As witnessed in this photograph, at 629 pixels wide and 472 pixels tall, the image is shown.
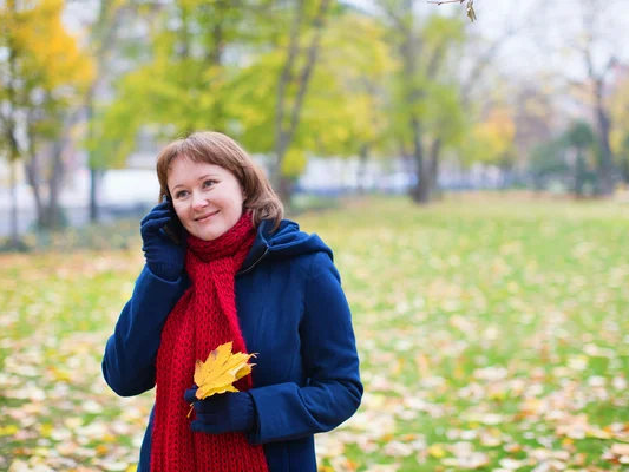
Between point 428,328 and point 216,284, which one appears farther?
point 428,328

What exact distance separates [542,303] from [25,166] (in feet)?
44.6

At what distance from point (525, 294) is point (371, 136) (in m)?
19.6

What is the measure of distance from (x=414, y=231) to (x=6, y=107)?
445 inches

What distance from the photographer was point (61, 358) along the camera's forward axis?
20.3 feet

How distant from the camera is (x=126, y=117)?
17.2 meters

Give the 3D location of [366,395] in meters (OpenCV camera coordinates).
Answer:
(0.45, 1.40, 5.37)

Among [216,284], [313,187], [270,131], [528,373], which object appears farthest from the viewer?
[313,187]

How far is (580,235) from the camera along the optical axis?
1593 cm

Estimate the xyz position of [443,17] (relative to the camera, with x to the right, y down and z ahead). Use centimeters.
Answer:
(545, -927, 2594)

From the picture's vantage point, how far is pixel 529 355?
6328mm

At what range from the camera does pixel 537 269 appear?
11246 millimetres

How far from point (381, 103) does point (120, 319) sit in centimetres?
2949

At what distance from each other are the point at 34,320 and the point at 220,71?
10.0 meters

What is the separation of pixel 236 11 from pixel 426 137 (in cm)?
2439

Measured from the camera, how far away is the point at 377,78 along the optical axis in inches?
1058

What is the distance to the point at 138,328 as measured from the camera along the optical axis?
1.86 metres

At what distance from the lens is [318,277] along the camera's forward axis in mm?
1865

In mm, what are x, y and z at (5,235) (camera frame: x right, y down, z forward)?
(-9033, -17, 18086)

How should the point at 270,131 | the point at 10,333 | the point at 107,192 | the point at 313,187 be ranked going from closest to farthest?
the point at 10,333, the point at 270,131, the point at 107,192, the point at 313,187

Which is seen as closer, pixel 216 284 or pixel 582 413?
pixel 216 284

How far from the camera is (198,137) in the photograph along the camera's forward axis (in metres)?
1.91

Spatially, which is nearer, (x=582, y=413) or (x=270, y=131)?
(x=582, y=413)
